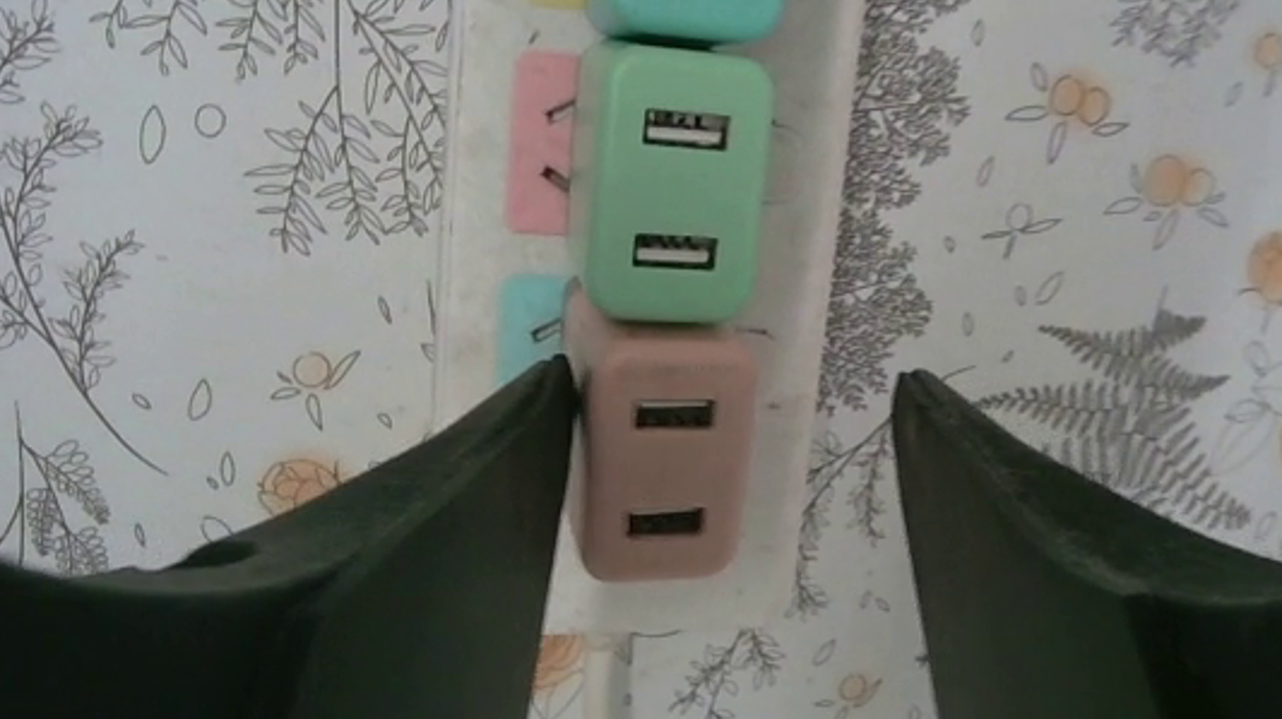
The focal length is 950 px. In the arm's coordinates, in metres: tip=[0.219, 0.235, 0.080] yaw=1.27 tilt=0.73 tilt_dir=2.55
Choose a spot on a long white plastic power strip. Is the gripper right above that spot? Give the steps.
Long white plastic power strip: pixel (845, 51)
Where the gripper would land: (729, 387)
Gap right in the image ≈ 0.033 m
Gap up in the image ≈ 0.053 m
Image right, in the arm's axes = (cos(yaw), sin(yaw)) = (cos(1.27), sin(1.27)) = (0.296, 0.955)
Image up, in the arm's axes = (-sin(yaw), cos(yaw)) = (-0.955, 0.296)
Move = gap right × image right + gap up × image up = 0.033 × (0.296, 0.955) + 0.053 × (-0.955, 0.296) = (-0.041, 0.047) m
Target = tip + move = (0.219, 0.235) + (-0.041, 0.047) = (0.178, 0.282) m
Length of the move = √((-0.041)² + 0.047²) = 0.062 m
Lined up (within 0.02 m)? 0.062 ≥ 0.02, so no
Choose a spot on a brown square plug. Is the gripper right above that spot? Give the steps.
Brown square plug: pixel (667, 462)
Where the gripper would land: (729, 387)
Gap right in the image ≈ -0.011 m
Gap up in the image ≈ -0.010 m
Image right, in the arm's axes = (cos(yaw), sin(yaw)) = (cos(1.27), sin(1.27)) = (0.296, 0.955)
Image up, in the arm's axes = (-sin(yaw), cos(yaw)) = (-0.955, 0.296)
Move = gap right × image right + gap up × image up = -0.011 × (0.296, 0.955) + (-0.010) × (-0.955, 0.296) = (0.006, -0.013) m
Target = tip + move = (0.219, 0.235) + (0.006, -0.013) = (0.225, 0.222) m
Length of the move = √(0.006² + (-0.013)²) = 0.014 m
Lined up (within 0.02 m)? 0.014 < 0.02, so yes
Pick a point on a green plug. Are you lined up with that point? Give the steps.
Green plug: pixel (669, 181)
Where the gripper would land: (729, 387)
Gap right in the image ≈ -0.010 m
Gap up in the image ≈ 0.032 m
Image right, in the arm's axes = (cos(yaw), sin(yaw)) = (cos(1.27), sin(1.27)) = (0.296, 0.955)
Image up, in the arm's axes = (-sin(yaw), cos(yaw)) = (-0.955, 0.296)
Move = gap right × image right + gap up × image up = -0.010 × (0.296, 0.955) + 0.032 × (-0.955, 0.296) = (-0.034, 0.000) m
Target = tip + move = (0.219, 0.235) + (-0.034, 0.000) = (0.185, 0.235) m
Length of the move = √((-0.034)² + 0.000²) = 0.034 m
Lined up (within 0.02 m)? 0.034 ≥ 0.02, so no
